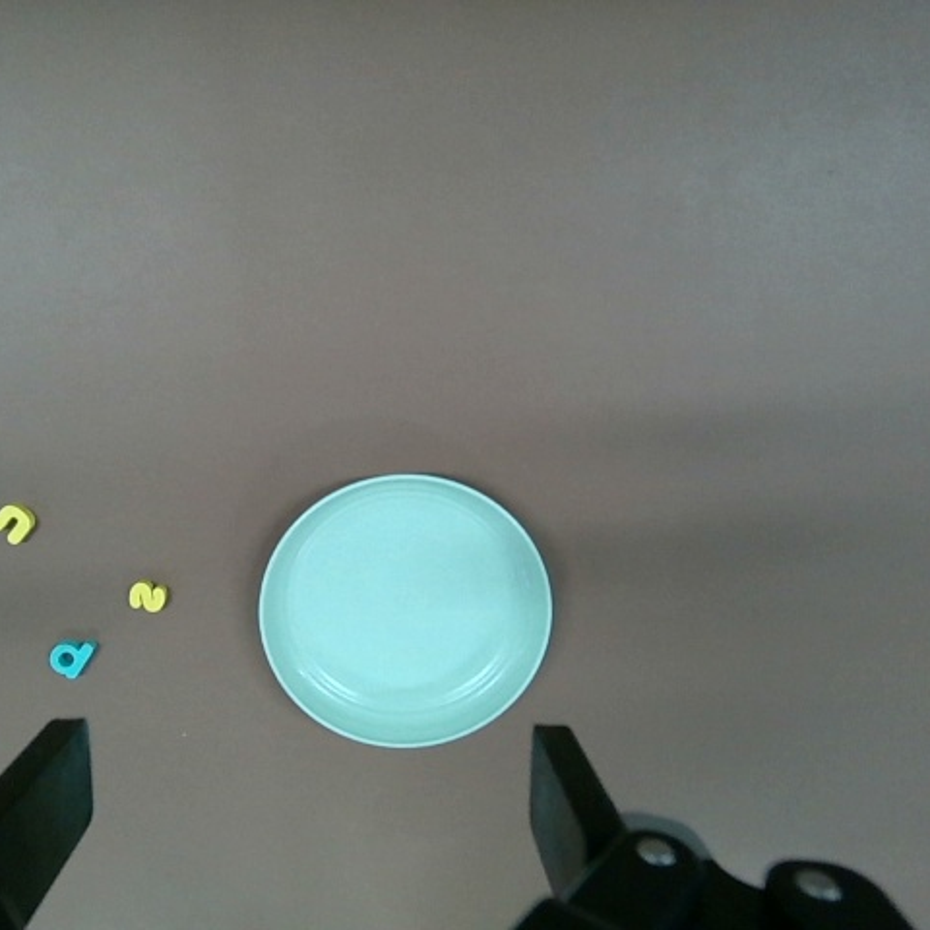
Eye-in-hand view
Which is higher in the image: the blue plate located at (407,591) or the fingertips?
The blue plate located at (407,591) is higher in the image.
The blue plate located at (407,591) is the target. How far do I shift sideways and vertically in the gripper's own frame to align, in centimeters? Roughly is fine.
Shift 4cm right and 7cm down.
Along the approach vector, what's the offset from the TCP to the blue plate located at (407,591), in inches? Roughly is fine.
Around 14in to go.
